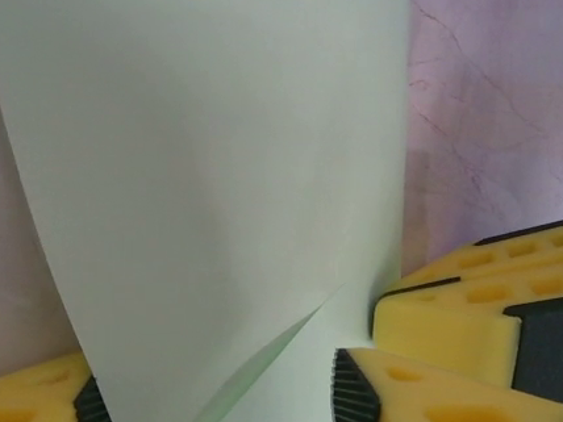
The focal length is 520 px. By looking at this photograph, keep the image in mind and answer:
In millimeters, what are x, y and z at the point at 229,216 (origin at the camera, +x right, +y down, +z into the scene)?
(-10, 1, 102)

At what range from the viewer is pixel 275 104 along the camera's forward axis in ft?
0.342

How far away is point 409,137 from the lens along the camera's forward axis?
0.140 meters

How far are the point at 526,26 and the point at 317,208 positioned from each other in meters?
0.104

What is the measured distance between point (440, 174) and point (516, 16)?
57 millimetres

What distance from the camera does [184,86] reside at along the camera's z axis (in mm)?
89

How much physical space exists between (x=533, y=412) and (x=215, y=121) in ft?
0.216

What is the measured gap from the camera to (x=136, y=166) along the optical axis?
0.282 feet

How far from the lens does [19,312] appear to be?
7.9 centimetres

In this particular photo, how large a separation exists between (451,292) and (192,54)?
8.6cm

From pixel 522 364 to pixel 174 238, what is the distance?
0.075 meters

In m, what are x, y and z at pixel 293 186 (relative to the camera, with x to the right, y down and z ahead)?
(0.003, -0.006, 0.113)

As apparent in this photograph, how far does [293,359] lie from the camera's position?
127mm

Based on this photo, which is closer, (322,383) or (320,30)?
(320,30)

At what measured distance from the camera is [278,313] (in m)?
0.119

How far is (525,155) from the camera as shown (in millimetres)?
190

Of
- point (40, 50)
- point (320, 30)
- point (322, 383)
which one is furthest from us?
point (322, 383)

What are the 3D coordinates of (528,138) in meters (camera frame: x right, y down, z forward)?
(0.086, -0.026, 0.189)

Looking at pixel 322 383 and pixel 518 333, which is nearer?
pixel 518 333

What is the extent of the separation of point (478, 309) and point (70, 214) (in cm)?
8.8

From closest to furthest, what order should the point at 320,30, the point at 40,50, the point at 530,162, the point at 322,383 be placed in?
the point at 40,50
the point at 320,30
the point at 322,383
the point at 530,162

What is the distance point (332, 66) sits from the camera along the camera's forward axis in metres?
0.113
